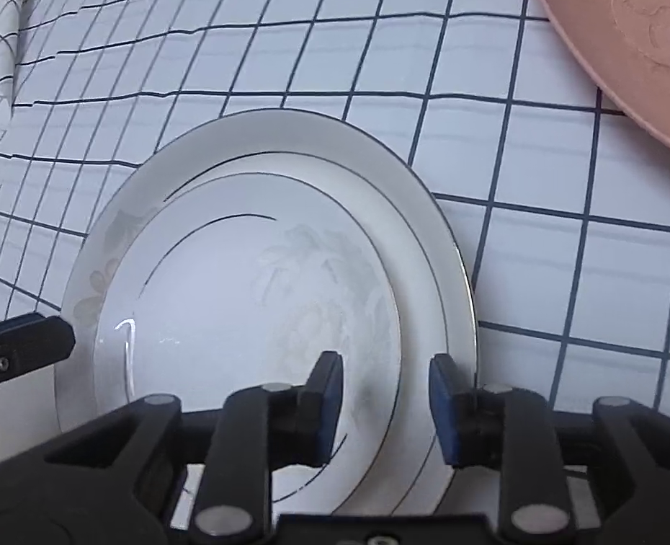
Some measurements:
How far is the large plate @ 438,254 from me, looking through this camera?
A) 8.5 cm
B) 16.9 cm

B) 16.9 cm

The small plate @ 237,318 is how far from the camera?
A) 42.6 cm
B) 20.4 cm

B) 20.4 cm

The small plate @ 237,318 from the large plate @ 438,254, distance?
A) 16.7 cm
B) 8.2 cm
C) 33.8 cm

B) 8.2 cm

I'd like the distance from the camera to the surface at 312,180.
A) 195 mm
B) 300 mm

A) 195 mm

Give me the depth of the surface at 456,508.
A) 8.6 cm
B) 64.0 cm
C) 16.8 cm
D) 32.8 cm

C) 16.8 cm

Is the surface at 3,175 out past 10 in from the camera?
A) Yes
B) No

A) Yes

